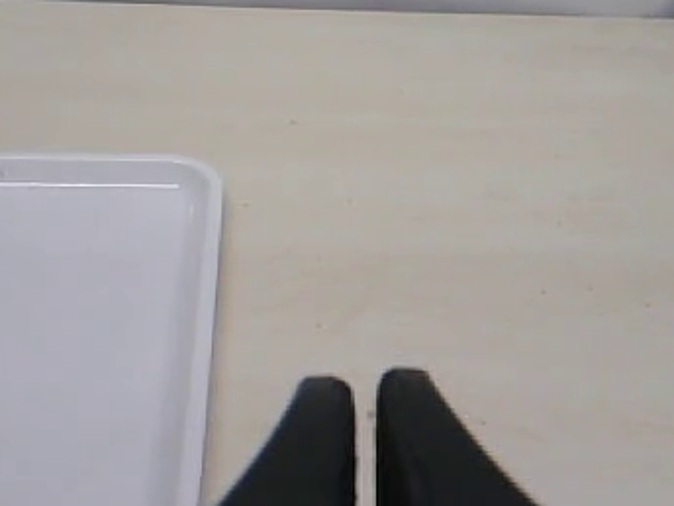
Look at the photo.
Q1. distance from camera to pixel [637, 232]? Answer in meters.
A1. About 0.482 m.

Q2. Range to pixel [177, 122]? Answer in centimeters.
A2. Roughly 56.0 cm.

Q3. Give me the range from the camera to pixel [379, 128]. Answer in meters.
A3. The depth is 0.560 m.

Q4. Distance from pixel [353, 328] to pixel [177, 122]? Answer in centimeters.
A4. That's roughly 20.6 cm.

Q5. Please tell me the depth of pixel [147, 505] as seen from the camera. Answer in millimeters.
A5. Around 340 mm.

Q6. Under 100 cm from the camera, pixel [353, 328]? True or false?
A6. True

